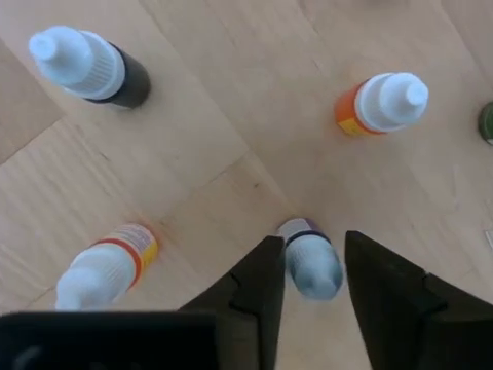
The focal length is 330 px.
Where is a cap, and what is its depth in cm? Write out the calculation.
Pixel: (79, 61)
Edge pixels: (35, 34), (120, 86)
Size in the image = √((120 − 35)² + (86 − 34)²) = 100 px
Physical size ≈ 2.4 cm
Distance from the camera = focal length × physical size ÷ size in the image = 330 × 2.4 ÷ 100 = 7.9 cm
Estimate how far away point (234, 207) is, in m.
0.127
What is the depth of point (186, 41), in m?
0.119
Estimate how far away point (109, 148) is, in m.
0.121
